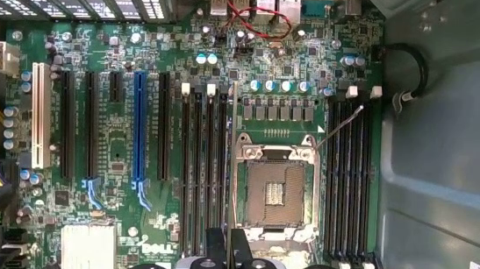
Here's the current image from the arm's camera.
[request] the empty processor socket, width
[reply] 48 mm
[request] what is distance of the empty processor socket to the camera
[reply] 296 mm
